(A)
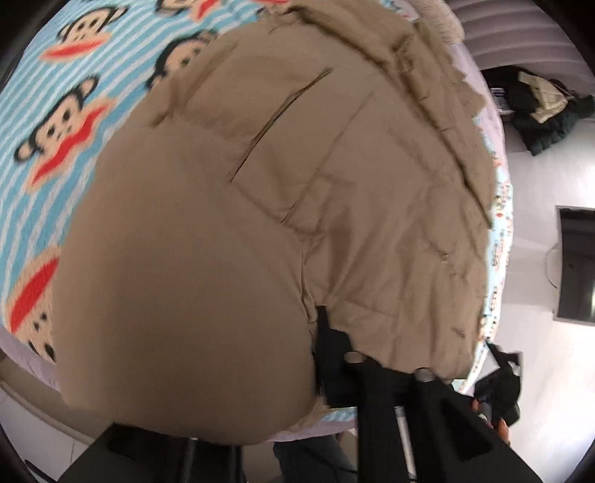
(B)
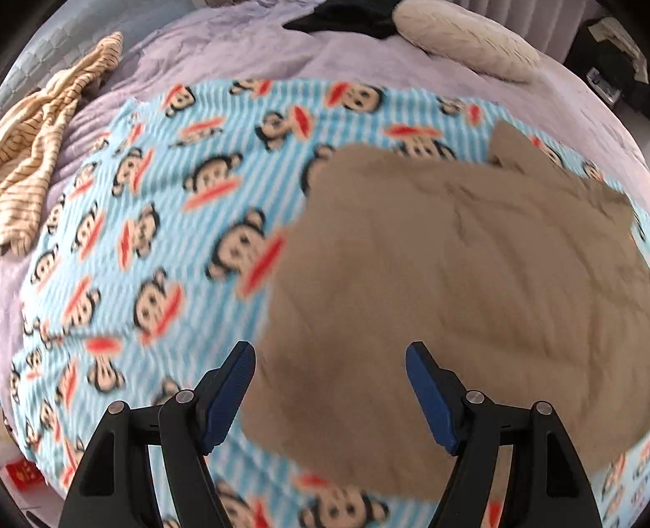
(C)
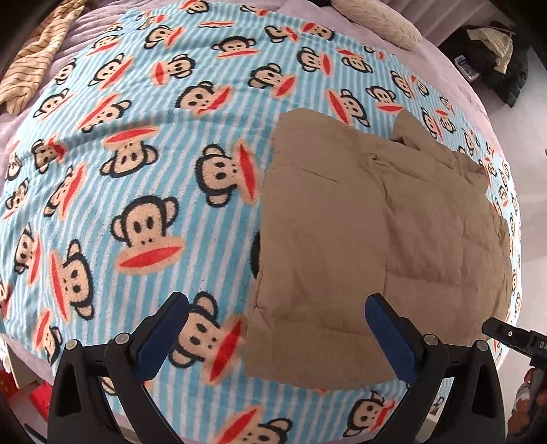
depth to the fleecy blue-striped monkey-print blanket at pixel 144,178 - 18.7 cm.
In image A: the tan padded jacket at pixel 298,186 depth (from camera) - 11.5 cm.
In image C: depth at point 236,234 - 19.9 cm.
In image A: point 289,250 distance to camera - 11.1 cm.
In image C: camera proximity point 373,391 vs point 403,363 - Point 403,363.
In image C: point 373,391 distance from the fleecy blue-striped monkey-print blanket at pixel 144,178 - 35.2 cm.
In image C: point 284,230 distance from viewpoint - 15.1 cm.
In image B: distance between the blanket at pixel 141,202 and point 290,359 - 28.3 cm.
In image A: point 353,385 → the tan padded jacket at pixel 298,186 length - 9.5 cm.
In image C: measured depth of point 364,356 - 14.1 cm.
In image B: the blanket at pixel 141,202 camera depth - 26.4 cm.
